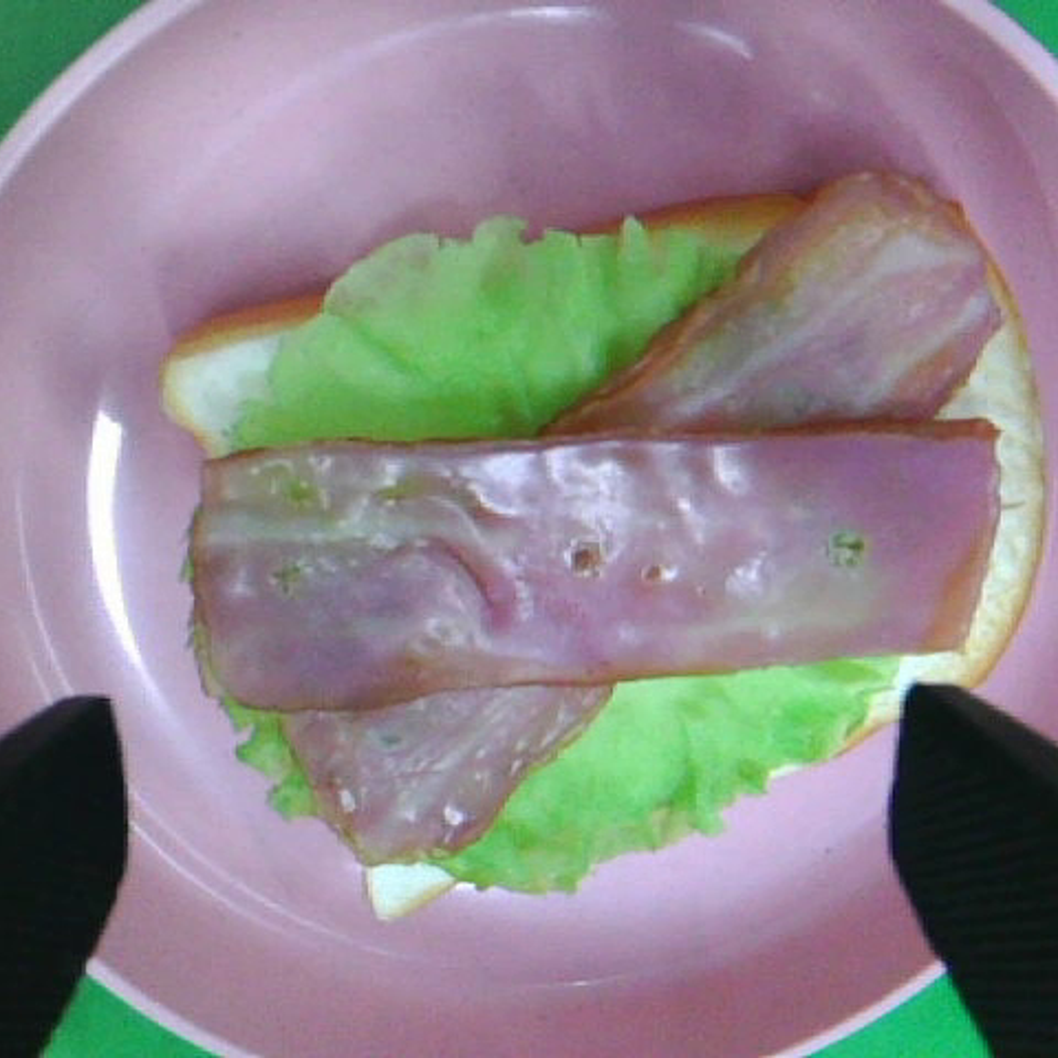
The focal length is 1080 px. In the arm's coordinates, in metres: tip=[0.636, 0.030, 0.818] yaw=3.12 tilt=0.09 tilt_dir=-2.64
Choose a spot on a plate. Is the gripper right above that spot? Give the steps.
Plate: at (230, 148)
Spot straight below the gripper: (476, 586)
Error right in the image ≈ -0.037 m
Error up in the image ≈ 0.063 m
Image right, in the arm's axes = (cos(yaw), sin(yaw)) = (cos(3.12), sin(3.12)) = (-1.000, 0.022)
Image up, in the arm's axes = (-sin(yaw), cos(yaw)) = (-0.022, -1.000)
Move = error right × image right + error up × image up = -0.037 × (-1.000, 0.022) + 0.063 × (-0.022, -1.000) = (0.036, -0.064) m
New position = tip + move = (0.636, 0.030) + (0.036, -0.064) = (0.672, -0.034) m
Distance to move = √(0.036² + (-0.064)²) = 0.073 m
Lined up (within 0.02 m)? 0.073 ≥ 0.02, so no
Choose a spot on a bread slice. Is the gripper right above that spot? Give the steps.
Bread slice: at (214, 369)
Spot straight below the gripper: (476, 586)
Error right in the image ≈ -0.040 m
Error up in the image ≈ 0.032 m
Image right, in the arm's axes = (cos(yaw), sin(yaw)) = (cos(3.12), sin(3.12)) = (-1.000, 0.022)
Image up, in the arm's axes = (-sin(yaw), cos(yaw)) = (-0.022, -1.000)
Move = error right × image right + error up × image up = -0.040 × (-1.000, 0.022) + 0.032 × (-0.022, -1.000) = (0.039, -0.033) m
New position = tip + move = (0.636, 0.030) + (0.039, -0.033) = (0.675, -0.003) m
Distance to move = √(0.039² + (-0.033)²) = 0.051 m
Lined up (within 0.02 m)? 0.051 ≥ 0.02, so no
